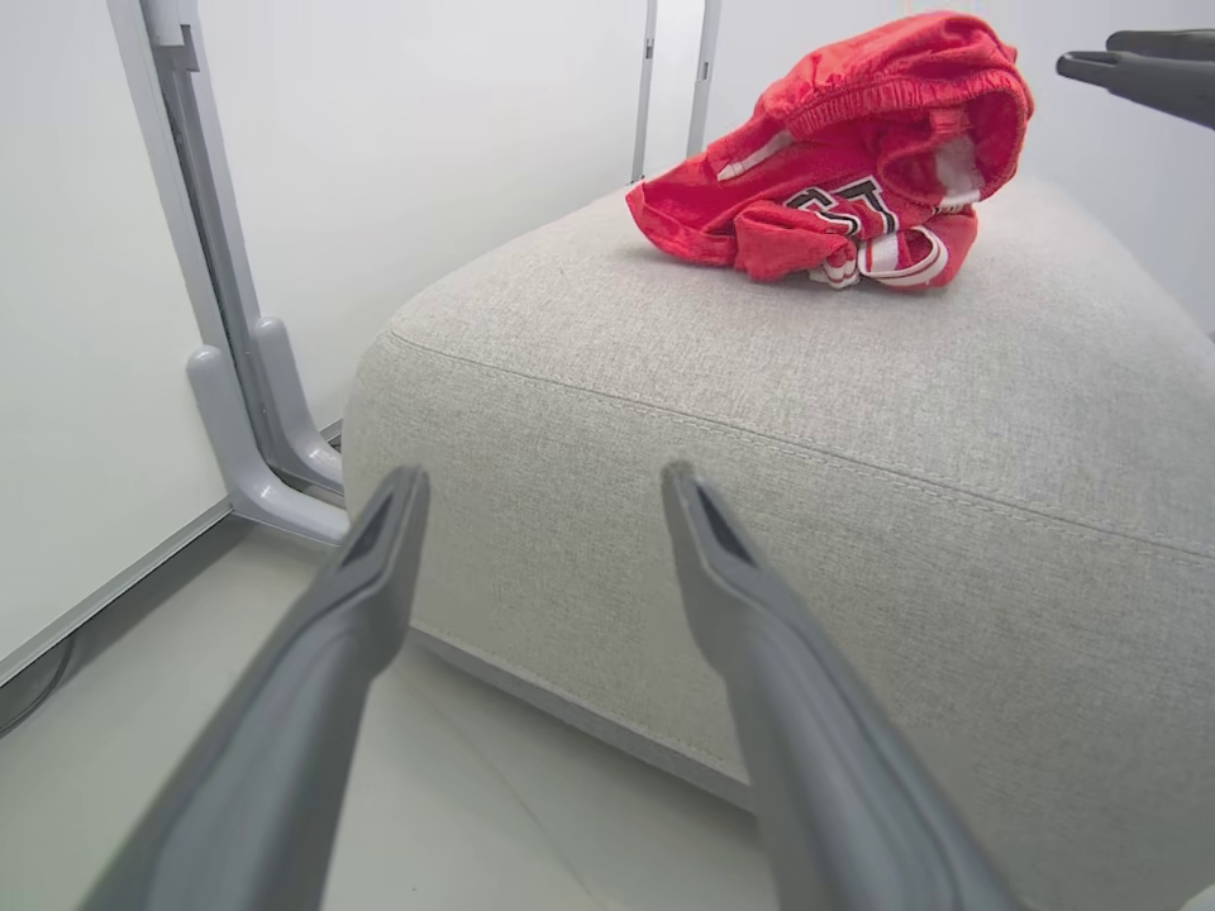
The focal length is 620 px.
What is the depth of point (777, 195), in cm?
37.3
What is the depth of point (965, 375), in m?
0.30
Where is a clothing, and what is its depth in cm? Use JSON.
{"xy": [832, 191], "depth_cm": 36.4}
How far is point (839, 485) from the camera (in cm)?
28.0
